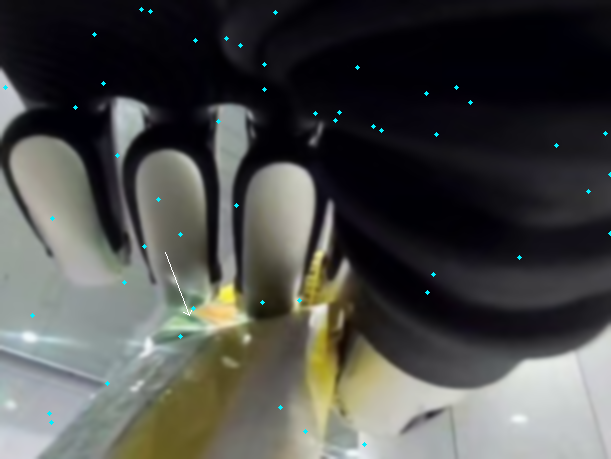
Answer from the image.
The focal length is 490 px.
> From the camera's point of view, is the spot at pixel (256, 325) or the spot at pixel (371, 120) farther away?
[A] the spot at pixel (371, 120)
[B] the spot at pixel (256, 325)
[B] the spot at pixel (256, 325)
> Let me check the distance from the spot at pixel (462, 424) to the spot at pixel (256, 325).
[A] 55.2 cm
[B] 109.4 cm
[A] 55.2 cm
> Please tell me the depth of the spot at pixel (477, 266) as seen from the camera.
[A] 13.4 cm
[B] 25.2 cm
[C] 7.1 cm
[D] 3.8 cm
[C] 7.1 cm
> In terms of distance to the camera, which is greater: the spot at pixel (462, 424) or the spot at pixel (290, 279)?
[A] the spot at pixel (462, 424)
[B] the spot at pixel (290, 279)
[A] the spot at pixel (462, 424)
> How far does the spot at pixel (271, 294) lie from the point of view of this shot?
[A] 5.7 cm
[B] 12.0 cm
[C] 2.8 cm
[B] 12.0 cm
